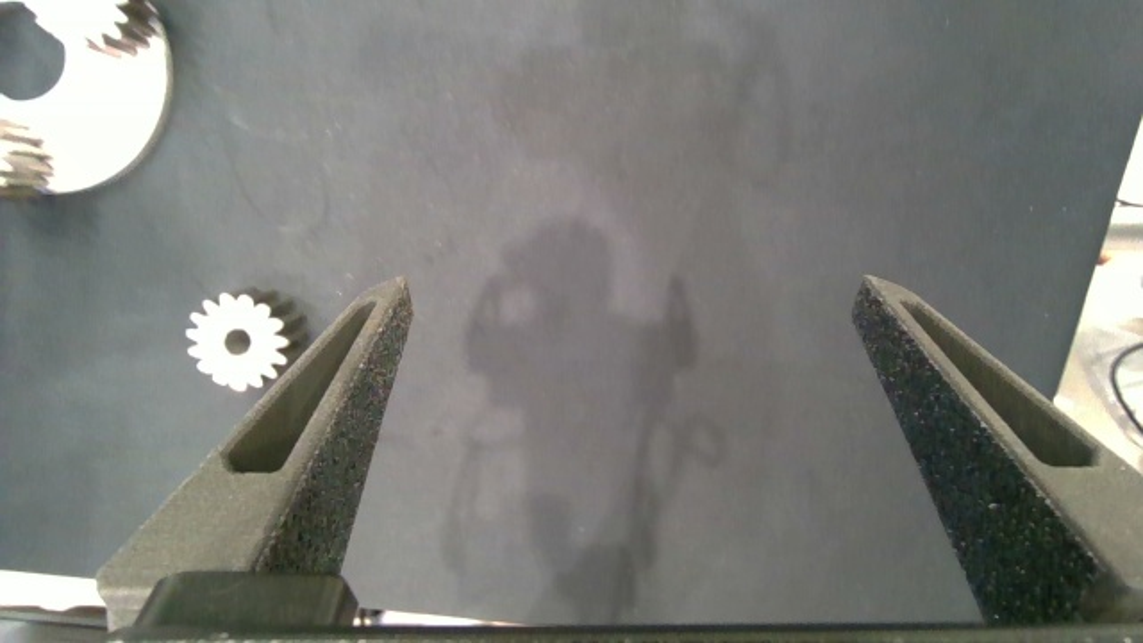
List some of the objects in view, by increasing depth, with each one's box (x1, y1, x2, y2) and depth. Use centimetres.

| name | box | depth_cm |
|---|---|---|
| white ring-shaped plate | [0, 20, 171, 193] | 29.9 |
| small white gear | [186, 291, 298, 393] | 30.8 |

